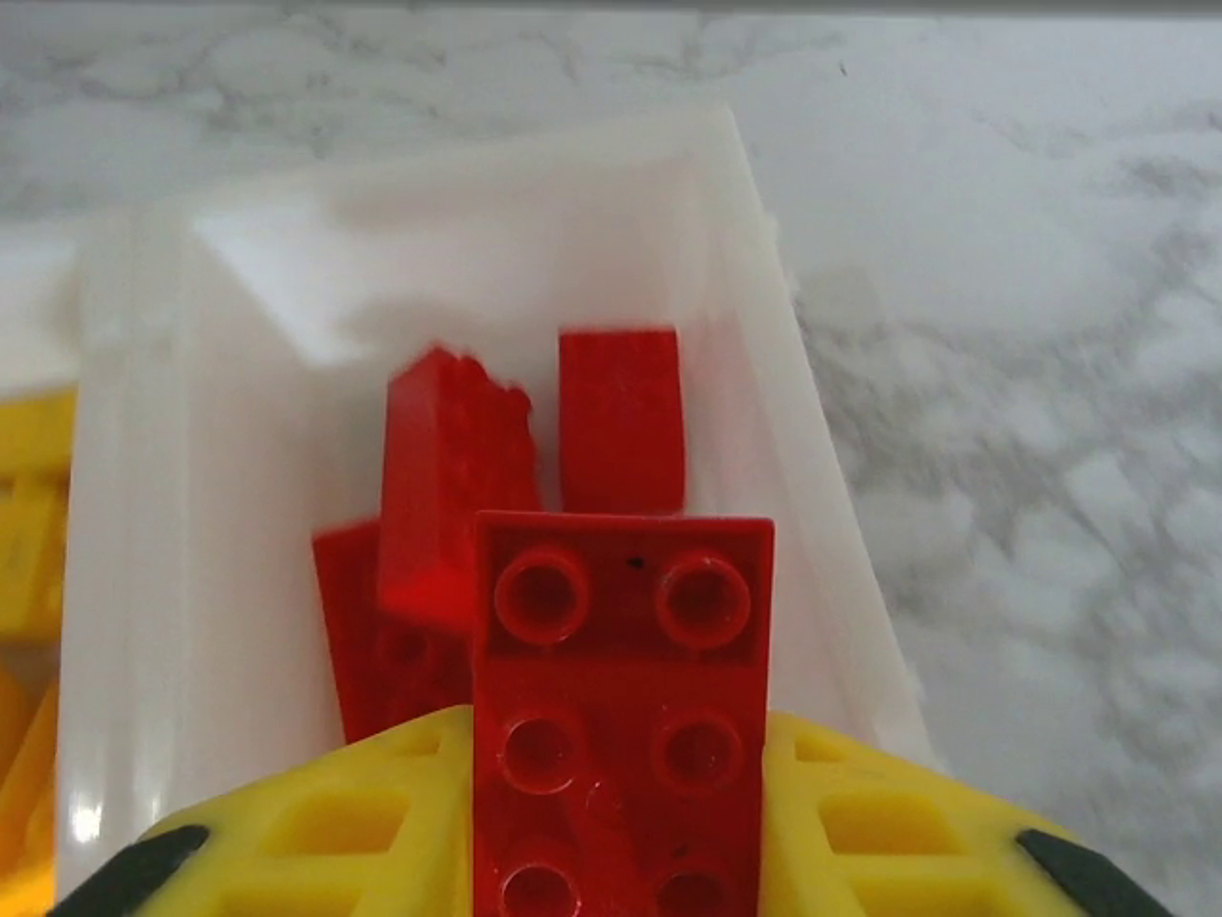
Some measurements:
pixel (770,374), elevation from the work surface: 0.076 m.
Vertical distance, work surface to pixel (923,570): 0.000 m.
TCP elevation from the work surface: 0.099 m.
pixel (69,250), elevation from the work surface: 0.078 m.
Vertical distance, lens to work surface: 0.199 m.
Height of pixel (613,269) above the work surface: 0.041 m.
